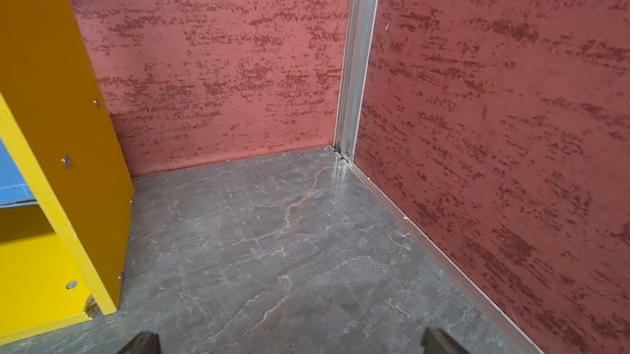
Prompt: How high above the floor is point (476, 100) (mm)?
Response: 149 mm

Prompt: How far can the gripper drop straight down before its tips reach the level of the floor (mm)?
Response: 159 mm

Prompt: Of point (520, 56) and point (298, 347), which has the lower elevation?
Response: Point (298, 347)

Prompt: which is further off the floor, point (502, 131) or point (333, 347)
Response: Point (502, 131)

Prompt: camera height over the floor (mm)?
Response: 256 mm

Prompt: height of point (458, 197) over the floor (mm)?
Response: 36 mm

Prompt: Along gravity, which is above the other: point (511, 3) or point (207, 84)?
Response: Point (511, 3)

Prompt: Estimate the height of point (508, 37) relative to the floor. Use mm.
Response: 212 mm

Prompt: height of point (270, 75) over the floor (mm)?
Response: 123 mm

